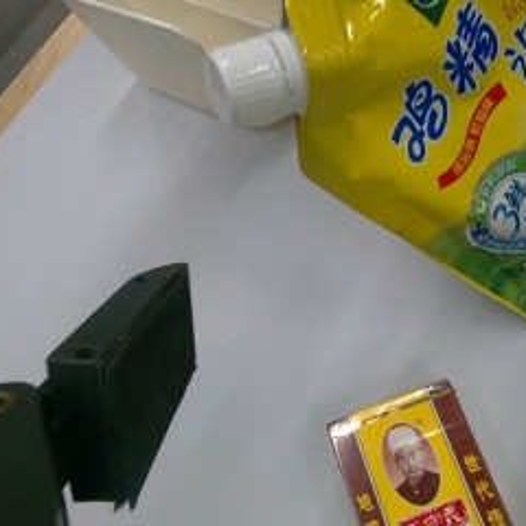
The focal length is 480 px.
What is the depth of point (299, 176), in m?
0.289
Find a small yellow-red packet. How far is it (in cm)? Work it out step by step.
Position in the image: (419, 483)
Endpoints: (350, 500), (479, 450)
Size in pixels = √((479 − 350)² + (500 − 450)²) = 138 px
True size ≈ 5.8 cm
Depth = focal length × true size / size in pixels = 480 × 5.8 / 138 = 20.2 cm
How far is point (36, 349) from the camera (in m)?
0.285
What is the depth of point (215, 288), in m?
0.274
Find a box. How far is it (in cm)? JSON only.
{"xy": [158, 33], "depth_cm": 24.0}
